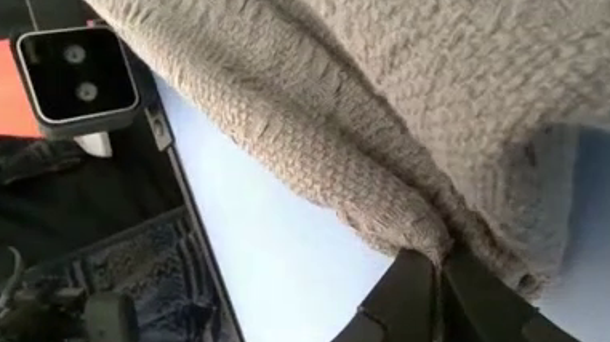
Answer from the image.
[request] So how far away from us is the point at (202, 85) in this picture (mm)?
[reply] 137 millimeters
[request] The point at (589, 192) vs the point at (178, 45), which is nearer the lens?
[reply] The point at (589, 192)
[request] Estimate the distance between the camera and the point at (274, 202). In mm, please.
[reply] 205 millimeters
